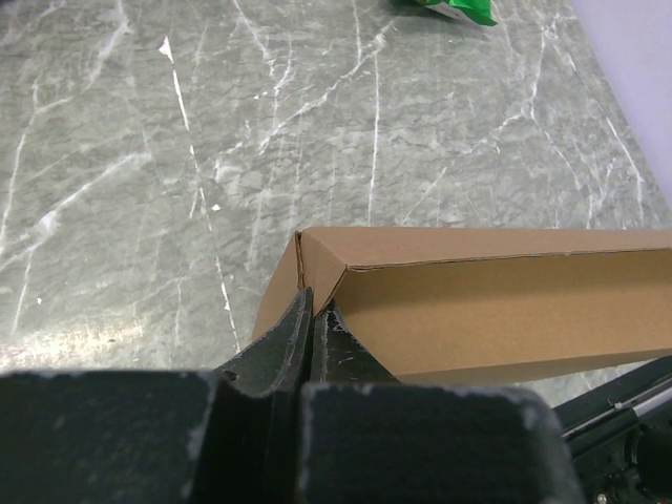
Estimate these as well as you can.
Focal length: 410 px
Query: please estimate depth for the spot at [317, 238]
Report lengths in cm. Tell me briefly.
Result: Roughly 15.8 cm.
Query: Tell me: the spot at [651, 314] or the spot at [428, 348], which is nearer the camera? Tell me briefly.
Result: The spot at [428, 348] is nearer the lens.
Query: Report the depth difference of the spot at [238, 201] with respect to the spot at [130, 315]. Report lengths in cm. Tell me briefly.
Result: Around 5.4 cm, I think.
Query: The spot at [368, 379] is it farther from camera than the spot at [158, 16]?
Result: no
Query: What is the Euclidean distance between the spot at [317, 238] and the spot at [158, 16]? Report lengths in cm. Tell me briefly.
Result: They're about 35.2 cm apart.
